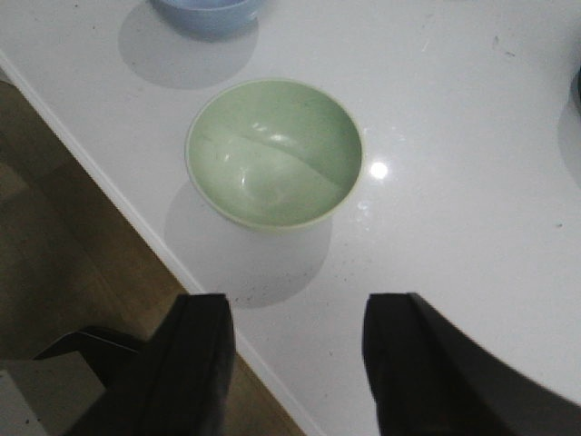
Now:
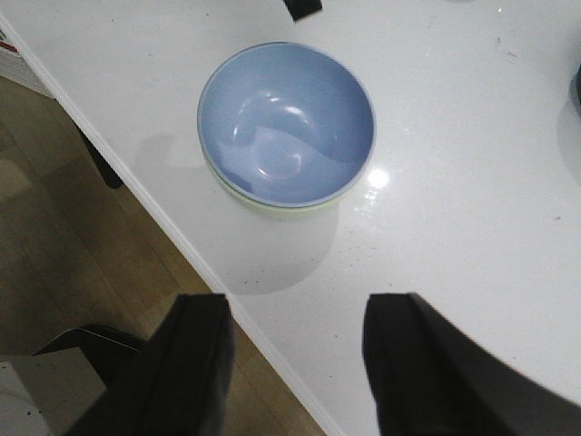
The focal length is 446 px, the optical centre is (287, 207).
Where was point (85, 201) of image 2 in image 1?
[82, 202]
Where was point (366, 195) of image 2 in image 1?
[360, 206]
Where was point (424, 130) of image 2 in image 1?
[420, 135]
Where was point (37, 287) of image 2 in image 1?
[36, 290]
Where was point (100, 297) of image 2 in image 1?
[99, 299]
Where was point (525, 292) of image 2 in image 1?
[524, 304]
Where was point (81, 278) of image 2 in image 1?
[79, 280]
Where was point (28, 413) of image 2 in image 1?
[27, 422]
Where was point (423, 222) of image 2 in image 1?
[419, 233]
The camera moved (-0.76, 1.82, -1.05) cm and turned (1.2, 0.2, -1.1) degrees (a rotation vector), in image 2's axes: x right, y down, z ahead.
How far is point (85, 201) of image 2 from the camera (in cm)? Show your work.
In image 1: (82, 202)
Lens distortion: small
Corrected for the turn = (82, 202) rotated by (-1.2, -0.2, 1.1) degrees = (80, 207)
Disparity in y = 207 - 201 = 6 px, too small to triangulate
Depth ~ 122.6 cm
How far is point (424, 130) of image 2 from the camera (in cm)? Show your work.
In image 1: (420, 135)
Lens distortion: small
Corrected for the turn = (420, 135) rotated by (-1.2, -0.2, 1.1) degrees = (419, 147)
Disparity in y = 147 - 130 = 17 px
Pixels from centre = 147 - 207 = -60 px
Depth = (focal length * move down - pixels from centre * move ahead) / disparity = (446 * 1.82 - (-60) * (-1.05)) / 17 = (811.72 - 63) / 17 = 748.72 / 17 = 44.0 cm
